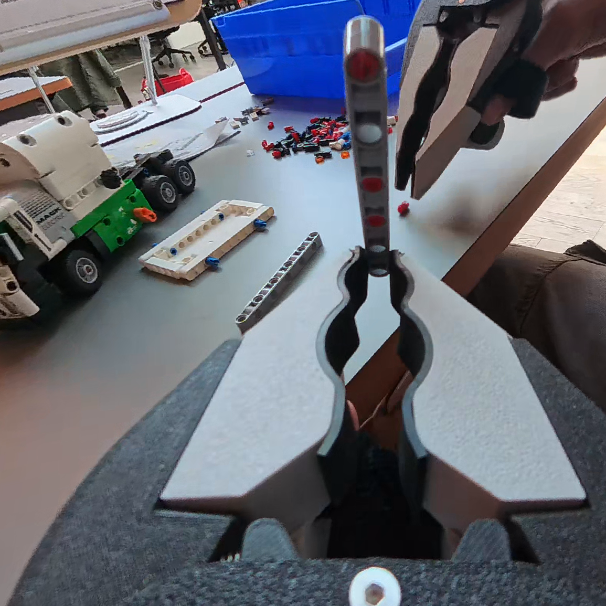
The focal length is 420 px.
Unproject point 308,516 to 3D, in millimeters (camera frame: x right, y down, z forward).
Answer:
(2, 36, 72)

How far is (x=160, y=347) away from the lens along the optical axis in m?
0.255

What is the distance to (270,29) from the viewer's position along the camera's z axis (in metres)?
0.537

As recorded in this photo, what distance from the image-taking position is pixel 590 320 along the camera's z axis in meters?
0.328

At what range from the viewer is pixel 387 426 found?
22.2 centimetres

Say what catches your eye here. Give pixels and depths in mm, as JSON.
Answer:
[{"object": "long grey perforated beam", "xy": [367, 148], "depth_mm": 89}, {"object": "counter", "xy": [14, 399], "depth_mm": 260}]

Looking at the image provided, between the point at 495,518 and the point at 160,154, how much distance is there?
0.426 meters

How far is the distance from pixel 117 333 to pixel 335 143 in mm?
254

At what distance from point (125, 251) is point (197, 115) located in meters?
0.369

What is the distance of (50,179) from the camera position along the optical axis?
0.300 meters

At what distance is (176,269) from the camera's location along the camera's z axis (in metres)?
0.302

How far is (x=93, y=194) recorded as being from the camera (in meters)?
0.326

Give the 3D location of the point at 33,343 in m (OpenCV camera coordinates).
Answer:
(-0.160, 0.025, 0.298)

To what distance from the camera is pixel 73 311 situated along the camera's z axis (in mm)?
313
